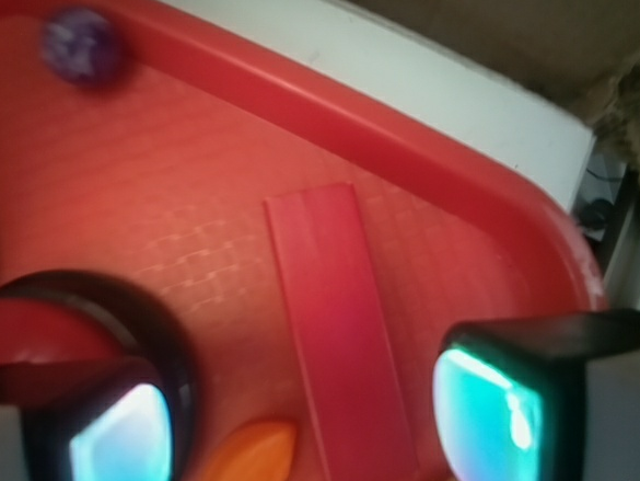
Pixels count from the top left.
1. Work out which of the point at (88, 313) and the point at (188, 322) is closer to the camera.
The point at (88, 313)
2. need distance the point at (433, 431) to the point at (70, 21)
7.2 inches
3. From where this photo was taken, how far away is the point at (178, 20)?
4.6 inches
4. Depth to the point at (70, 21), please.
4.3 inches
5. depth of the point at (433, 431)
4.7 inches
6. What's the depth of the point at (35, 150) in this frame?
4.8 inches
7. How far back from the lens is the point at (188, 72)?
5.0 inches
